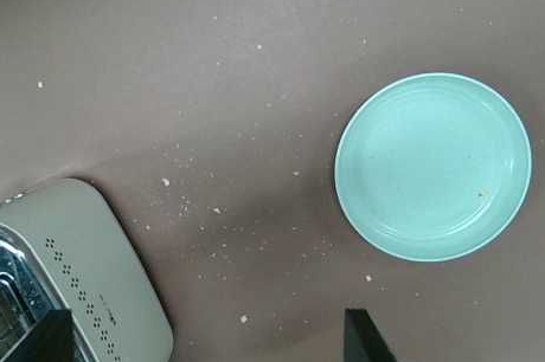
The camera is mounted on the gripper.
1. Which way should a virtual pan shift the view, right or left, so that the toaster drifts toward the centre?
left
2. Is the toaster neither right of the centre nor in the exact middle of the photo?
yes
